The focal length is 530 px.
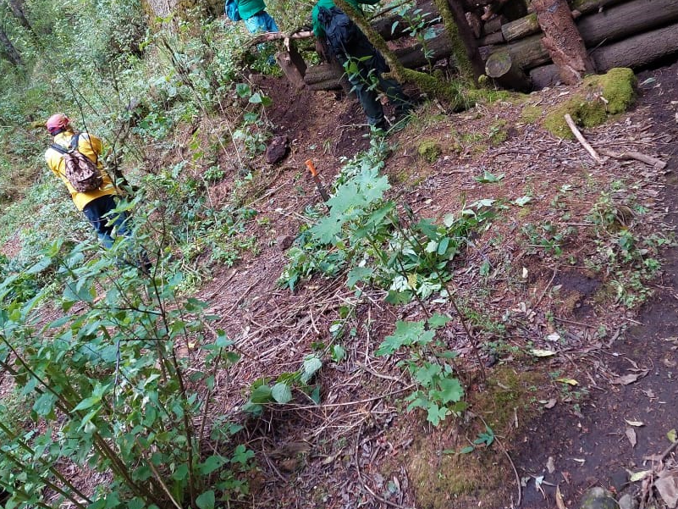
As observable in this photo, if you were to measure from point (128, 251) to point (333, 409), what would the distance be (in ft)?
5.16

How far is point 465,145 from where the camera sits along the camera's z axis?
5032 mm

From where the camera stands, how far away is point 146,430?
129 inches

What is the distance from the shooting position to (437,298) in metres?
3.62

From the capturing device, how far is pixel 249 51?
7.78m

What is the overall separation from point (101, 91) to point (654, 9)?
33.4ft

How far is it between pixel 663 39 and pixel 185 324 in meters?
5.08

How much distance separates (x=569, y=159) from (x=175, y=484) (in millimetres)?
3645

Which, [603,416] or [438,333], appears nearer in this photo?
[603,416]

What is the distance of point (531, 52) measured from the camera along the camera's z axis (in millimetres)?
5549

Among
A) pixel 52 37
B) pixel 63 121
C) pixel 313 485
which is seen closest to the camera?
pixel 313 485

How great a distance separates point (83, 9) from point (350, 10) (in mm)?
10255

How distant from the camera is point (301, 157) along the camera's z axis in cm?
696

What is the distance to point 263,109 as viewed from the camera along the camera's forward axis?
757 cm

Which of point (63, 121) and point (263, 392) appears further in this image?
point (63, 121)

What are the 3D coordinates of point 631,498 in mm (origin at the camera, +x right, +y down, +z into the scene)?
(1316, 1090, 2364)

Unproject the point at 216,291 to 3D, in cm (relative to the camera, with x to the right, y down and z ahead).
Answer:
(-122, 36, 559)

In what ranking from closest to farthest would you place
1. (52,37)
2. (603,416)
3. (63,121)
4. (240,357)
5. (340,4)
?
1. (603,416)
2. (240,357)
3. (340,4)
4. (63,121)
5. (52,37)

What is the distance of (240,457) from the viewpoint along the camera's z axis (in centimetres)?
325

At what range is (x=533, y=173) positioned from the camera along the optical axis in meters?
4.27

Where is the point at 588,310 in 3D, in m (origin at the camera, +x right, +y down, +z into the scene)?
(1.53, 0.34, 3.16)

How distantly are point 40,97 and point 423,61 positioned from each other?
1458 cm

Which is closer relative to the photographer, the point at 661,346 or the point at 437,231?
the point at 661,346
